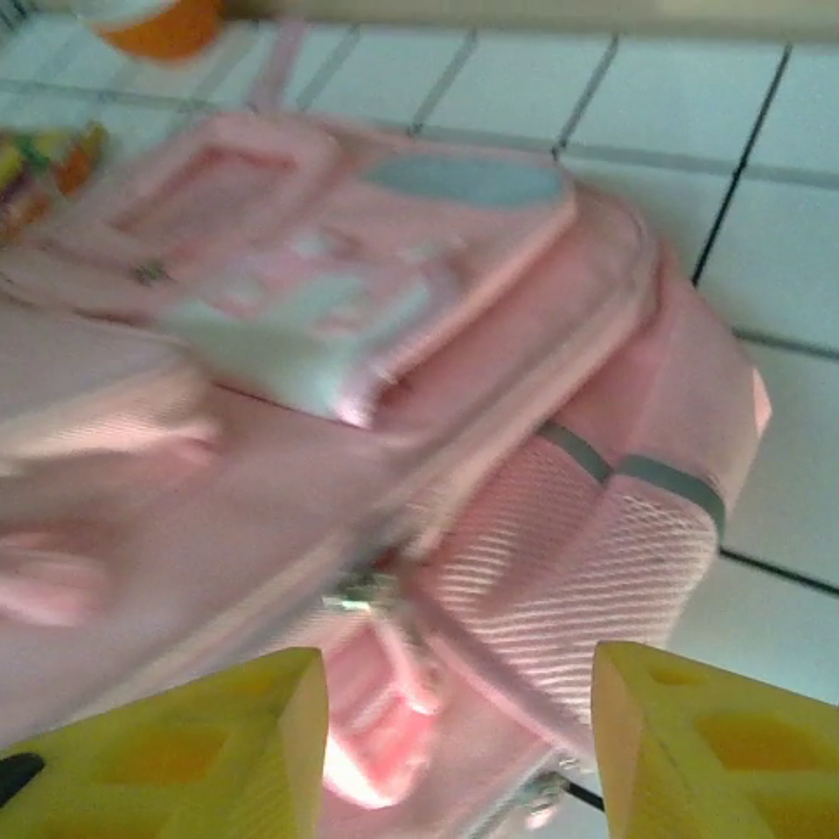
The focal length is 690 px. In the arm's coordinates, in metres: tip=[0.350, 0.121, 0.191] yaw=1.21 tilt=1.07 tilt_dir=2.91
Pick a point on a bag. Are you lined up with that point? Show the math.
Bag: pixel (392, 331)
Where the gripper would land if it went straight down: (552, 783)
Error right in the picture ≈ -0.028 m
Error up in the picture ≈ 0.111 m
Picture right, in the arm's axes = (cos(yaw), sin(yaw)) = (cos(1.21), sin(1.21)) = (0.353, 0.936)
Picture up, in the arm's axes = (-sin(yaw), cos(yaw)) = (-0.936, 0.353)
Move = error right × picture right + error up × picture up = -0.028 × (0.353, 0.936) + 0.111 × (-0.936, 0.353) = (-0.114, 0.013) m
New position = tip + move = (0.350, 0.121) + (-0.114, 0.013) = (0.236, 0.134) m
Length of the move = √((-0.114)² + 0.013²) = 0.115 m
Lined up (within 0.02 m)? 0.115 ≥ 0.02, so no
